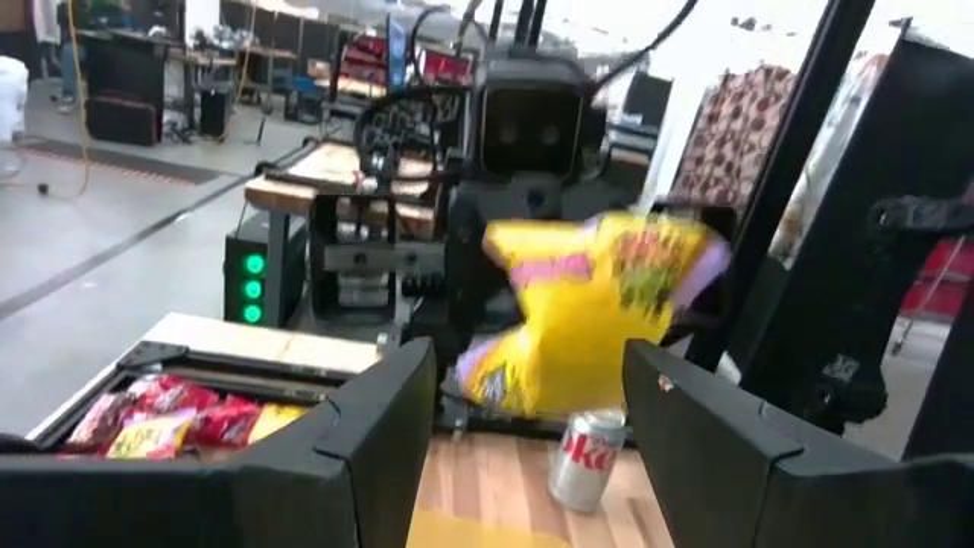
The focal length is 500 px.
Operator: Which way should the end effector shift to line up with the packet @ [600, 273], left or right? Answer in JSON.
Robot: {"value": "right"}
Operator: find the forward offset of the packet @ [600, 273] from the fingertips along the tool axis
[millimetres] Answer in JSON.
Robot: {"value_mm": 18}
